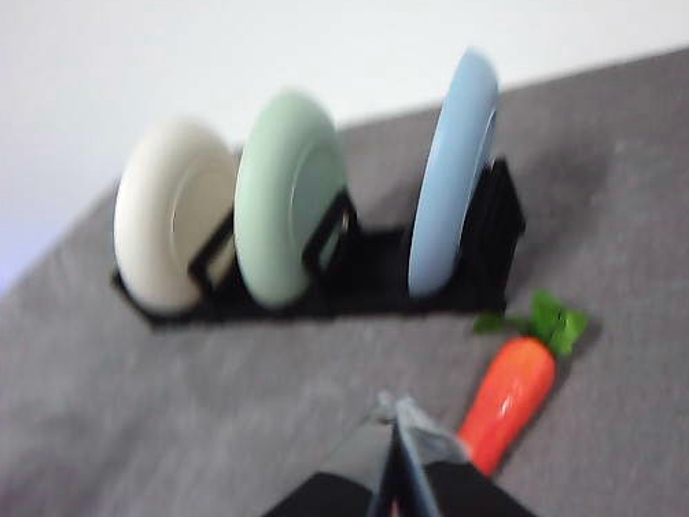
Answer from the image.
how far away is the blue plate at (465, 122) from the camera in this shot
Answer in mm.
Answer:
It's about 400 mm away.
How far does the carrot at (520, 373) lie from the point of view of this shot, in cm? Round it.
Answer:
It's roughly 41 cm from the lens.
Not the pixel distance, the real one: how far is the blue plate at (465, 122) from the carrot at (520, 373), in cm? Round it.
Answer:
roughly 17 cm
